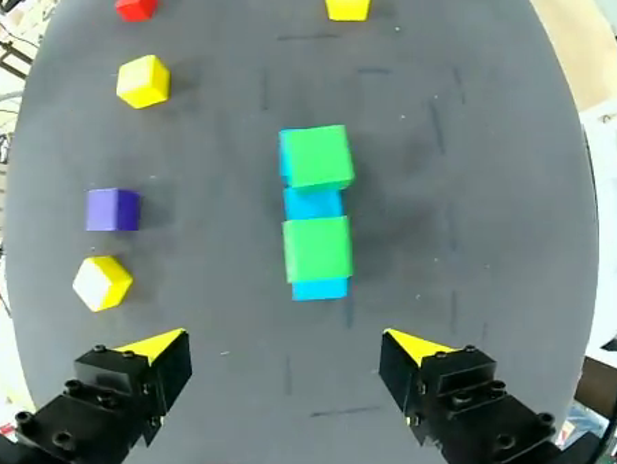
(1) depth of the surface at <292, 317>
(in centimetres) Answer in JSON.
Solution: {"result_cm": 19.5}
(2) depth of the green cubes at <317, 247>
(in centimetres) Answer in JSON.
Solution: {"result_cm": 13.8}
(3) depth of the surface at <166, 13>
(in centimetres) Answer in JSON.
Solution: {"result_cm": 20.1}
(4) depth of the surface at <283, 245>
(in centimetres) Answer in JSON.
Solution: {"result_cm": 19.6}
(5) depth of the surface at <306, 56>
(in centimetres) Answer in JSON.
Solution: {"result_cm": 19.8}
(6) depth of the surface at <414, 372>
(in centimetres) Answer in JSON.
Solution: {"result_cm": 7.4}
